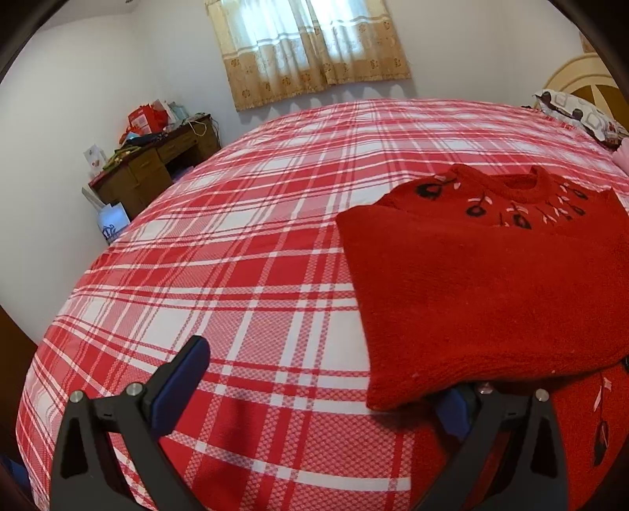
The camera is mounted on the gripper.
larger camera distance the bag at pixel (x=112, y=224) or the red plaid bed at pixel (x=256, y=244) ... bag
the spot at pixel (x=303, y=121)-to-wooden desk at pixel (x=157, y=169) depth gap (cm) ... 59.8
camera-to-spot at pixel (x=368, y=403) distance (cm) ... 9.2
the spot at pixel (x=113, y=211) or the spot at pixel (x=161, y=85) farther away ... spot at pixel (x=161, y=85)
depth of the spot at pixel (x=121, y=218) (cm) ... 134.9
